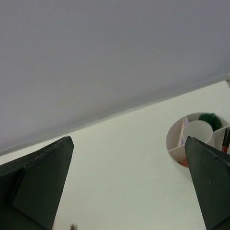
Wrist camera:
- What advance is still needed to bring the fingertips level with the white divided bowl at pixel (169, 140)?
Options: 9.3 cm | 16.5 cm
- 16.5 cm
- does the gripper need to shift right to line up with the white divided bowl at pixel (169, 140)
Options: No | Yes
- Yes
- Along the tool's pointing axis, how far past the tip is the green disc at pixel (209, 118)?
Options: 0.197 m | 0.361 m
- 0.197 m
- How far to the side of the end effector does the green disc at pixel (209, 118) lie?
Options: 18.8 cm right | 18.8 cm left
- 18.8 cm right
